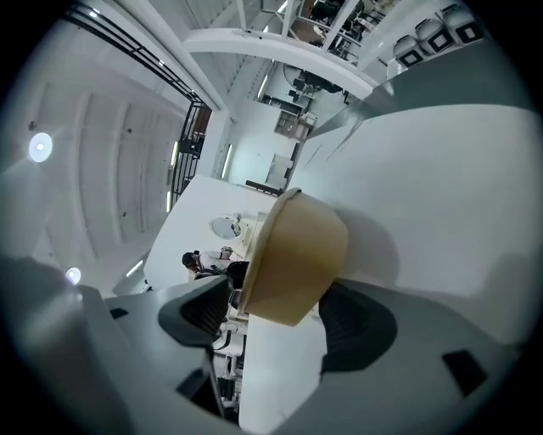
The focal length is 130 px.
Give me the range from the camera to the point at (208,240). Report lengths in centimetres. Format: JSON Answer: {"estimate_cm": 240.7}
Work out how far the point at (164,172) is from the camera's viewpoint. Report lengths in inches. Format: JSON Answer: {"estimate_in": 205.2}
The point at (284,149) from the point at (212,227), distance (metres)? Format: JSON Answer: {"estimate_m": 3.561}
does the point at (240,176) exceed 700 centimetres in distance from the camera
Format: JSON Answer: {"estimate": false}
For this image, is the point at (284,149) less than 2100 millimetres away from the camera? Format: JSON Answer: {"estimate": false}
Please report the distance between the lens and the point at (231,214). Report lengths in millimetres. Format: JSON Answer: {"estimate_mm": 2256}
